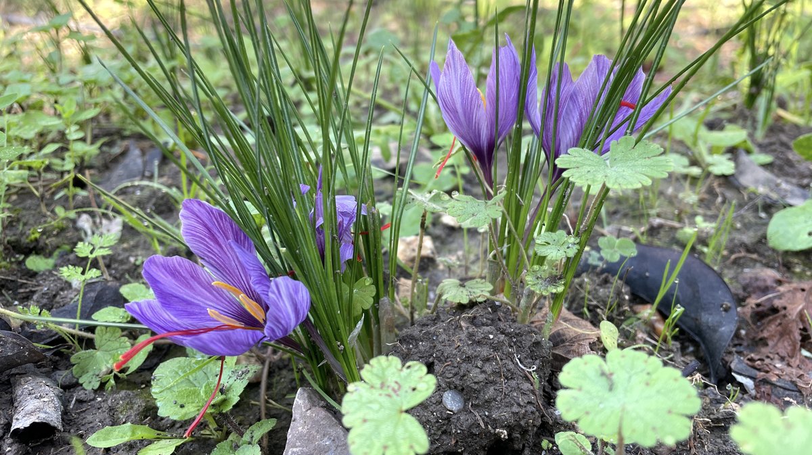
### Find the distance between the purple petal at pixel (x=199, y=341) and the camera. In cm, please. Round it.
16cm

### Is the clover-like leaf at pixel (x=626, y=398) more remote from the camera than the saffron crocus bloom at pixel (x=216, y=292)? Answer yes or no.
no

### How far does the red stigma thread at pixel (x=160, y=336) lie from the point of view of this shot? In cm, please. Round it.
17cm

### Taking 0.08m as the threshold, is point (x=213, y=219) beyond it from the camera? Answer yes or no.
yes

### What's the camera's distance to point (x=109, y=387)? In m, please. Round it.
0.23m

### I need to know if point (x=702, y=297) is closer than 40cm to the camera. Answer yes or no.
yes

